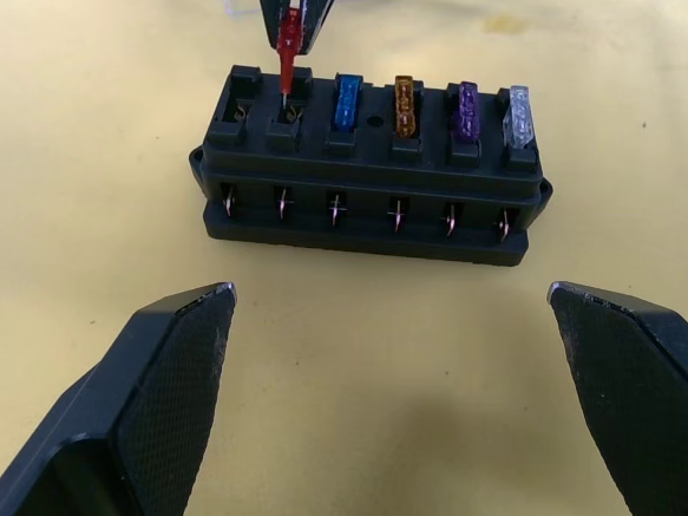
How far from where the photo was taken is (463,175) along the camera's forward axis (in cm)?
11.8

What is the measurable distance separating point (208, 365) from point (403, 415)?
0.051m

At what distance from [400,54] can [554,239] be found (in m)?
0.099

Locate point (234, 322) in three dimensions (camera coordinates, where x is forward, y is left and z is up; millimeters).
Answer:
(127, 30, -18)

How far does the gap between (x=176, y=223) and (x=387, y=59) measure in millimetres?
107

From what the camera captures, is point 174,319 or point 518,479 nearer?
point 174,319

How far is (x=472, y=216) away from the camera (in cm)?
12.6

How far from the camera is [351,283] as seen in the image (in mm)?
135

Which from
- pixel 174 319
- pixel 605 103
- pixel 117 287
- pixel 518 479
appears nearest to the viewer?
pixel 174 319

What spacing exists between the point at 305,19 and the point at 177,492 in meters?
0.106

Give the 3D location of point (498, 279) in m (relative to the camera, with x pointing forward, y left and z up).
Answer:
(0.136, -0.045, -0.006)

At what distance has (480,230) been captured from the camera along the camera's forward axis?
0.427 feet

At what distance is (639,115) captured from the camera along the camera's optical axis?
0.568 ft

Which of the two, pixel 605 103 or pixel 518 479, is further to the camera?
pixel 605 103

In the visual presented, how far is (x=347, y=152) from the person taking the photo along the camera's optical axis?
119 mm

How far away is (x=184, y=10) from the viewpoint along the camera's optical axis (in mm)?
194

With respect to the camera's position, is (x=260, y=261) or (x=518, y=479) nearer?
(x=518, y=479)

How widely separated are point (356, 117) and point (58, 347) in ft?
0.320

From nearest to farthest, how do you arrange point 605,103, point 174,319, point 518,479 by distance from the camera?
point 174,319 < point 518,479 < point 605,103

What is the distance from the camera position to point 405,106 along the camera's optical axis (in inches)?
4.86

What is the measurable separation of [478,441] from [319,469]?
3.7 cm

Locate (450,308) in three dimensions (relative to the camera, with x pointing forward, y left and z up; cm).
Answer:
(13.1, -3.0, -1.4)

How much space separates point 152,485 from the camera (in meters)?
0.062
